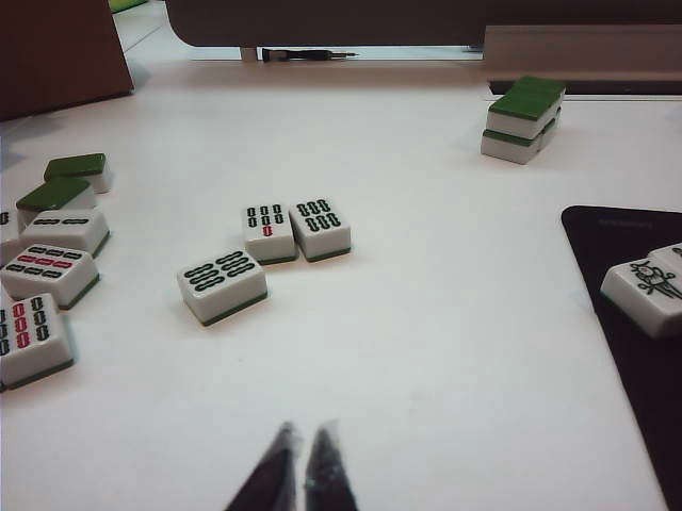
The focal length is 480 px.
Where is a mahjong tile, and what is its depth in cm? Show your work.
Location: (224, 284)
Edge pixels: (186, 301), (260, 266)
Apparent span = √((260 − 186)² + (301 − 266)²) = 82 px
Real span ≈ 4.8 cm
Depth = focal length × real span ÷ apparent span = 480 × 4.8 ÷ 82 = 28.1 cm
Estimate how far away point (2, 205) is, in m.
0.41
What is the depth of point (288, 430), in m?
0.23
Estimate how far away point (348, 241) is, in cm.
33.8
